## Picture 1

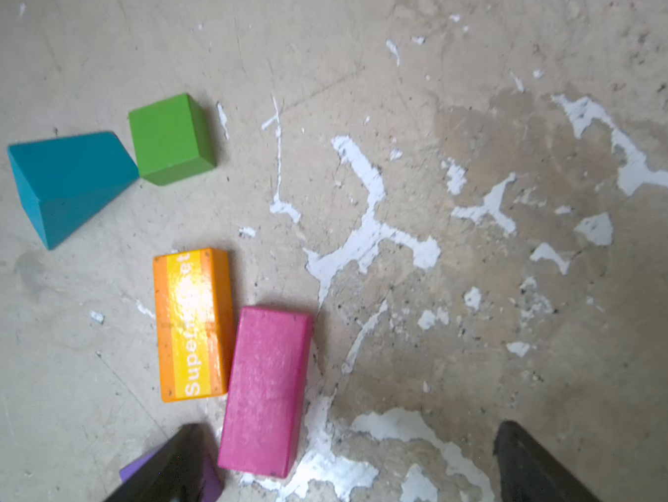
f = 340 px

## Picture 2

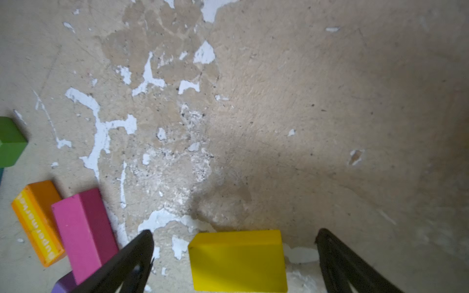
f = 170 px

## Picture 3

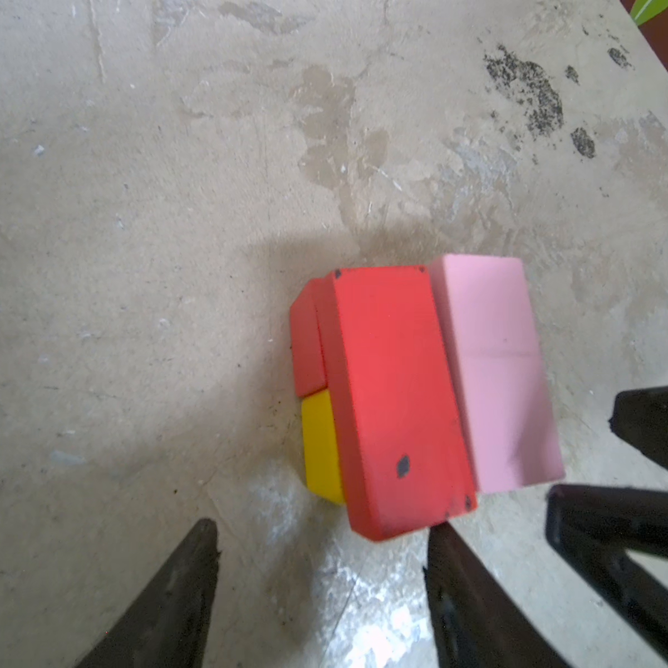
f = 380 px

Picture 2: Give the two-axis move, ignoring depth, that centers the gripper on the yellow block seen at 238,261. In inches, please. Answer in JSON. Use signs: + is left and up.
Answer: {"left_in": -0.1, "up_in": -0.6}
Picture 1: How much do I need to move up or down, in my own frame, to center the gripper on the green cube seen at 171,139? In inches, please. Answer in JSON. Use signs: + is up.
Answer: {"up_in": 2.4}
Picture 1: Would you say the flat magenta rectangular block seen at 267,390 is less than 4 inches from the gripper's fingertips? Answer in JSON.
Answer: {"estimate": true}
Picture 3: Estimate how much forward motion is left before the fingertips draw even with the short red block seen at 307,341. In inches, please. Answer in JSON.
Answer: {"estimate_in": 1.6}
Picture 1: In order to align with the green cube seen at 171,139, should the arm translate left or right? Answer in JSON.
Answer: {"estimate": "left"}
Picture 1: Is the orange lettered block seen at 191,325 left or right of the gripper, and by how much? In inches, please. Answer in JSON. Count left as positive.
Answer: {"left_in": 2.5}
